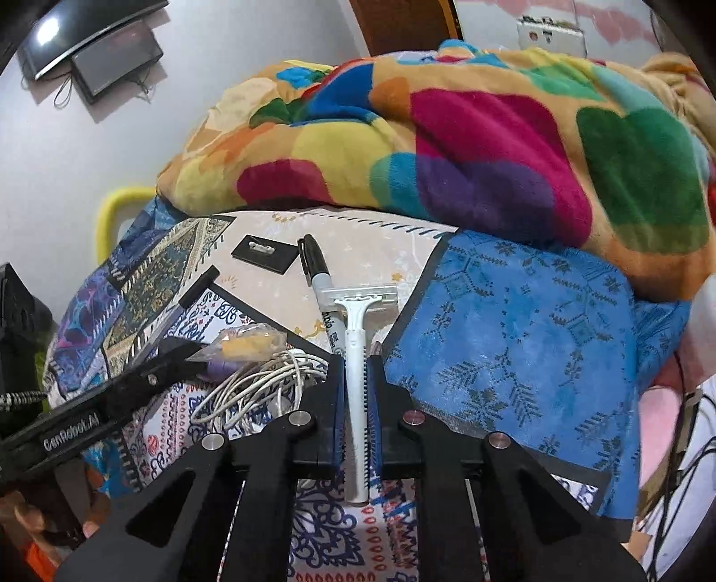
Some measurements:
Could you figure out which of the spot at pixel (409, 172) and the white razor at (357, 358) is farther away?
The spot at pixel (409, 172).

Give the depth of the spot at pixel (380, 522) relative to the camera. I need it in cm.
Roughly 8.9 centimetres.

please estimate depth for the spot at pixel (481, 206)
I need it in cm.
Roughly 19.4 centimetres.

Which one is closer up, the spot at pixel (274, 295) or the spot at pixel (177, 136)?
The spot at pixel (274, 295).

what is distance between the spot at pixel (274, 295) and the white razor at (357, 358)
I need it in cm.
Roughly 9.3 centimetres.

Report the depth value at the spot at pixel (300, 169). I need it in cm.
Roughly 27.3 centimetres.

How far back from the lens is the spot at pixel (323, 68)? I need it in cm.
Roughly 55.1 centimetres.

